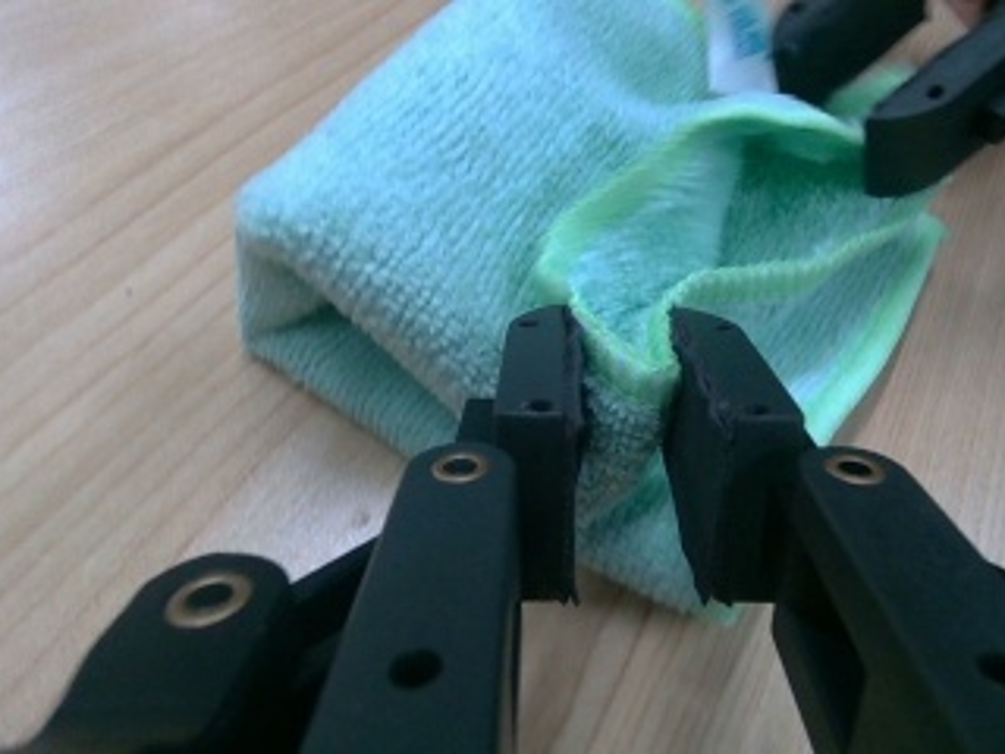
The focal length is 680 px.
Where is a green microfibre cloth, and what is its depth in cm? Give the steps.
Pixel: (532, 174)
Opposite edges: (359, 85), (862, 395)
Size in the image = √((862 − 359)² + (395 − 85)²) = 591 px
True size ≈ 11.1 cm
Distance from the camera = focal length × true size / size in the image = 680 × 11.1 / 591 = 12.8 cm
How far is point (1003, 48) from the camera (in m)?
0.115
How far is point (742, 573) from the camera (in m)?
0.081
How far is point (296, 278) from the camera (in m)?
0.106
